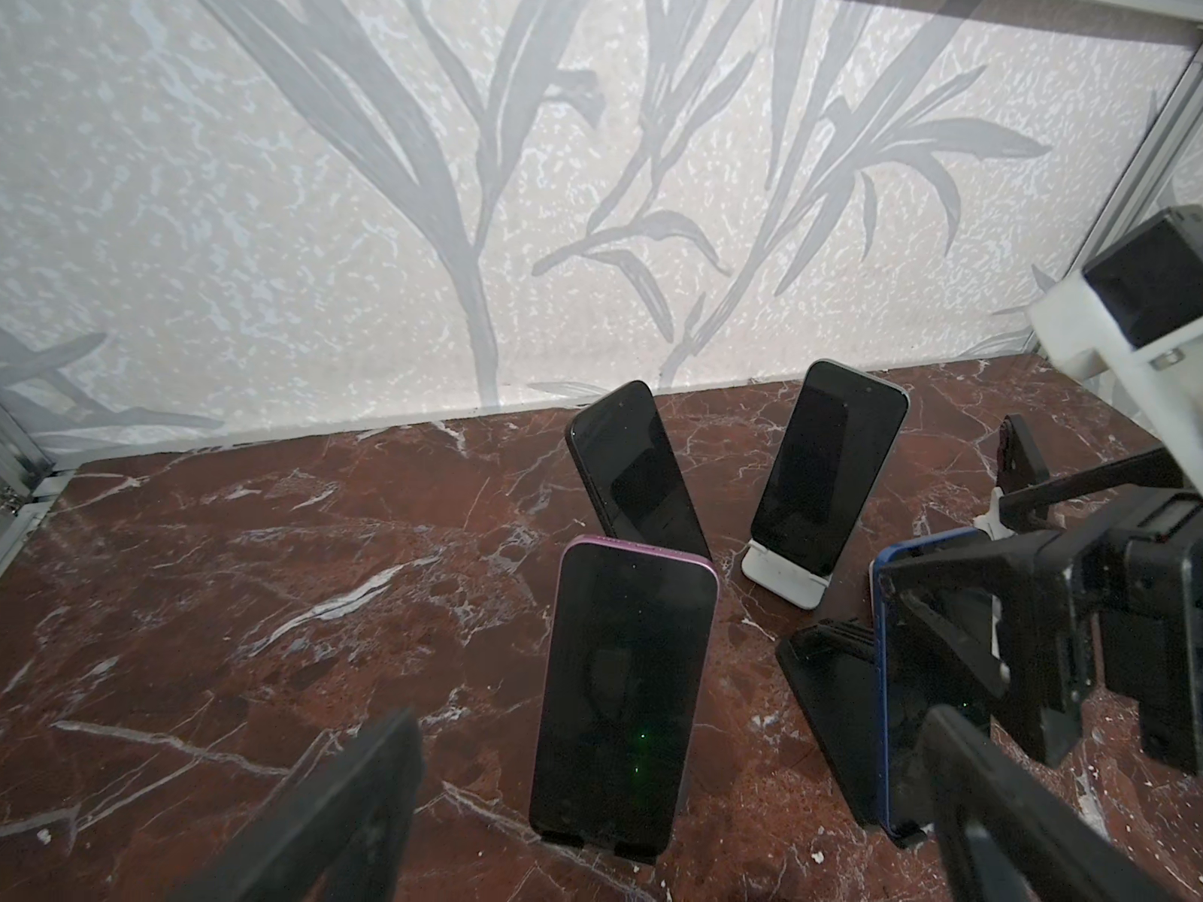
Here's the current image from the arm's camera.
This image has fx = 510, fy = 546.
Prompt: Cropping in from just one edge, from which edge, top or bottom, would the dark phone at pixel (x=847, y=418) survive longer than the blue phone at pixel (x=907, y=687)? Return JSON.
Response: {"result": "bottom"}

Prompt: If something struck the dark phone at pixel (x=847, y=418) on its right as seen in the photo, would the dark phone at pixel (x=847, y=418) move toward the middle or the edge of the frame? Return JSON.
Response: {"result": "the middle"}

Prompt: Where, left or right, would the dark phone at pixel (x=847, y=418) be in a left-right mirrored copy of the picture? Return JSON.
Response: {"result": "left"}

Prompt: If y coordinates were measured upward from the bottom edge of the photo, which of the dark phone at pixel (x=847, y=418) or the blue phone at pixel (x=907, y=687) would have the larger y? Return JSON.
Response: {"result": "the dark phone"}

